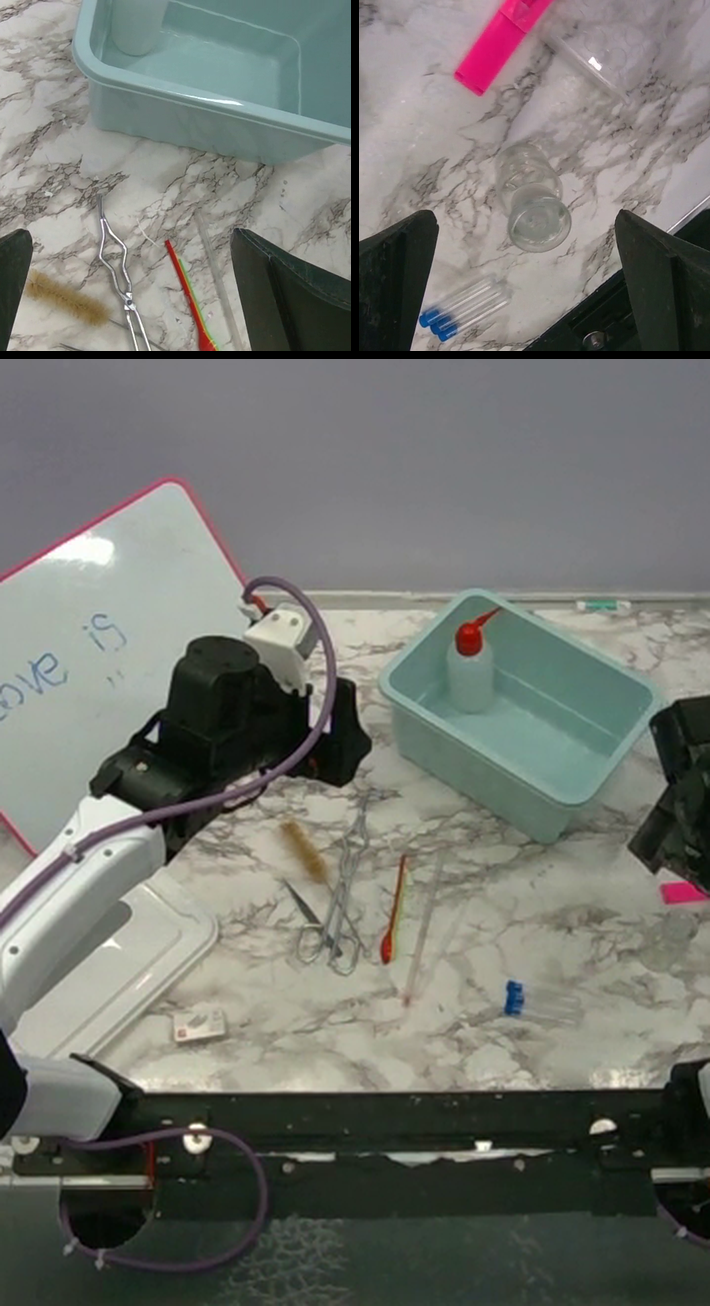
[request] How far is the forceps at (116, 260) from where the fingertips are, in cm? Reply in plain English.
[reply] The straight-line distance between the gripper tips and the forceps at (116, 260) is 23.2cm.
[request] how far left or right do the fingers have to go to be in line with the brown-bristle brush at (62, 294)
Measure in cm. Reply in plain English.
[reply] Taken left-right from the claw, the brown-bristle brush at (62, 294) is located 7.8cm left.
[request] How far off is the red stick at (192, 304) from the hand's fingertips, in cm? Reply in plain English.
[reply] The gap between the jaw tips and the red stick at (192, 304) is about 25.6cm.
[request] From the fingertips, how far forward (along the gripper axis) is the brown-bristle brush at (62, 294), in cm? Reply in plain English.
[reply] The approach-axis offset between the TCP and the brown-bristle brush at (62, 294) is 6.0cm.
